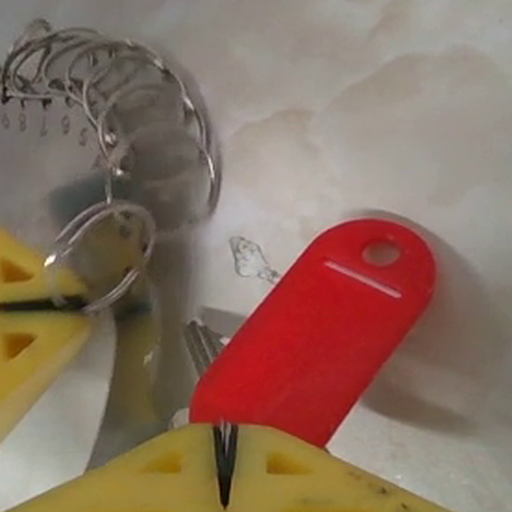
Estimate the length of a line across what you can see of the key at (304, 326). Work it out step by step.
True size: about 2.1 cm
Opposite edges: (267, 298), (373, 377)
Apparent size = sqrt((373 - 267)^2 + (377 - 298)^2) = 132 px
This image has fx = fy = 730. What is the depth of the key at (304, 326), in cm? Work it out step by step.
Distance from the camera = focal length * true size / apparent size = 730 * 2.1 / 132 = 11.6 cm
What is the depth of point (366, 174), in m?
0.128
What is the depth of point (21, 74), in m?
0.202
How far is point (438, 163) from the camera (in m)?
0.119
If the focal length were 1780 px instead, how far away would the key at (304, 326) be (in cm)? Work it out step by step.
Distance from the camera = focal length * true size / apparent size = 1780 * 2.1 / 132 = 28.3 cm
